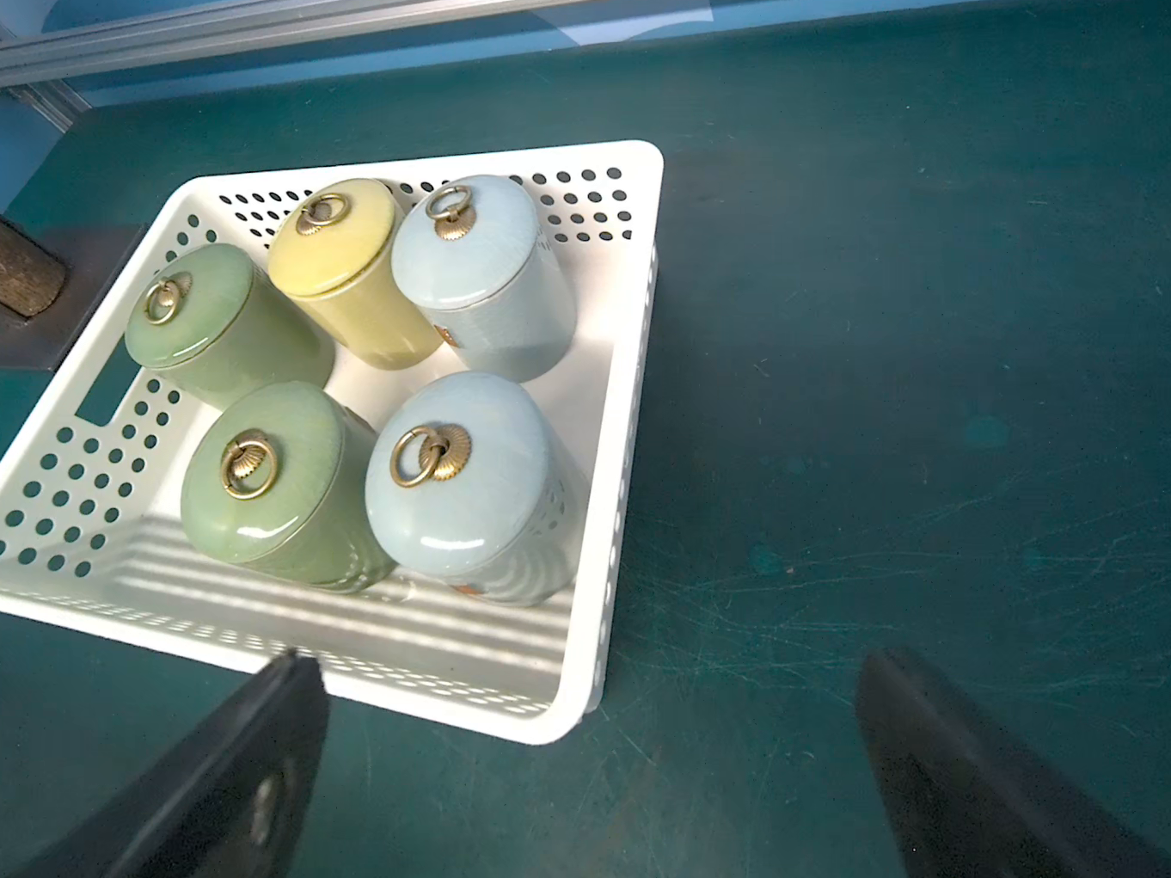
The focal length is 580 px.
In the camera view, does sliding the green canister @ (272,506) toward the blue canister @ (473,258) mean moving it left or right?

Right

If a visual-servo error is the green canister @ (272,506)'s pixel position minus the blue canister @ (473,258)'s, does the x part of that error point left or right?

Left

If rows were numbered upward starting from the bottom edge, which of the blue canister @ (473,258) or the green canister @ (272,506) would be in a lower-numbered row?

The green canister

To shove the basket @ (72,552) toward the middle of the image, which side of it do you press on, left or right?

Left

